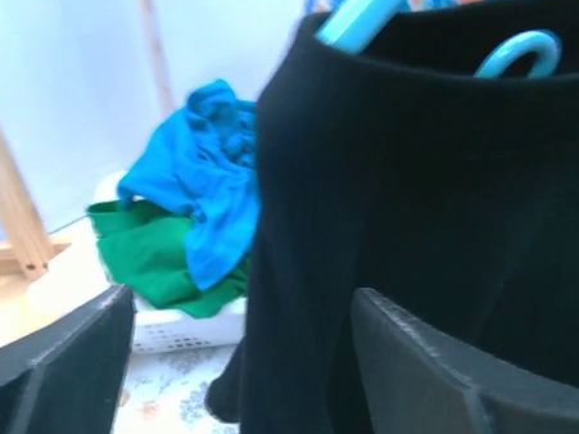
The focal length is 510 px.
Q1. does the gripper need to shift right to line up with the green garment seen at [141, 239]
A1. no

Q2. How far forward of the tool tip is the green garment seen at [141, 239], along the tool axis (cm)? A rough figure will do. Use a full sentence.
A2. Counting only the direction the gripper points, the green garment seen at [141, 239] is ahead of the jaw tips by 23 cm.

